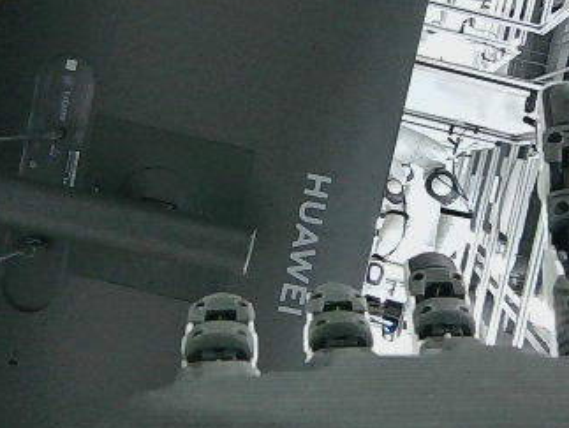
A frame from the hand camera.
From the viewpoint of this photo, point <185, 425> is 0.088 meters away.
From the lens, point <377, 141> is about 0.592 meters away.
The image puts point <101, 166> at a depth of 0.625 meters.
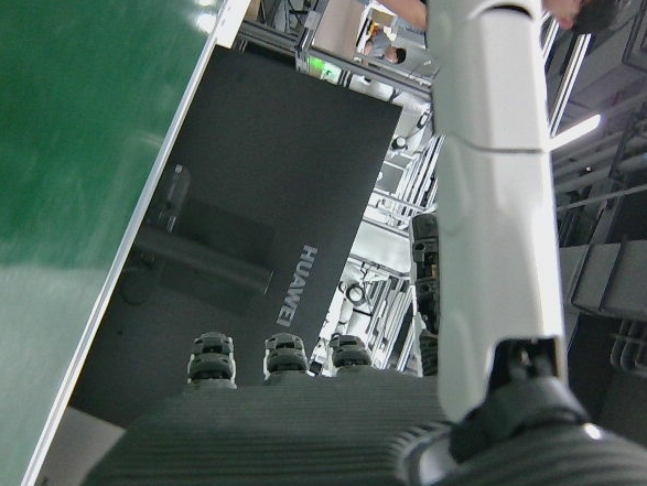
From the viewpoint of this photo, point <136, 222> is 0.276 meters away.
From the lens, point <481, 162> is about 0.075 meters away.
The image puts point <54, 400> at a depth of 0.260 meters.
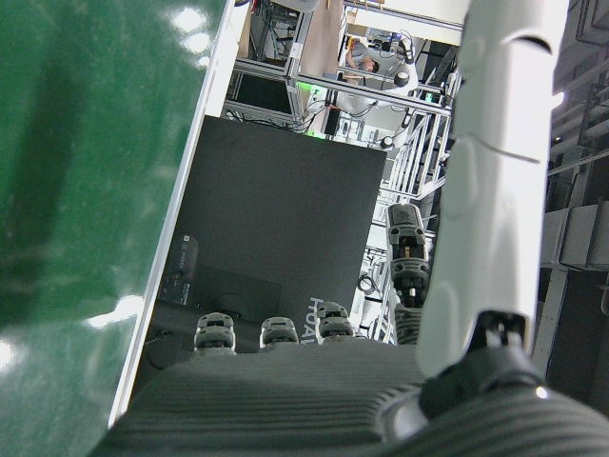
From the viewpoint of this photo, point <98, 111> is 0.135 meters away.
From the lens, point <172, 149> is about 0.208 meters away.
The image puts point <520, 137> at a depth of 0.072 meters.
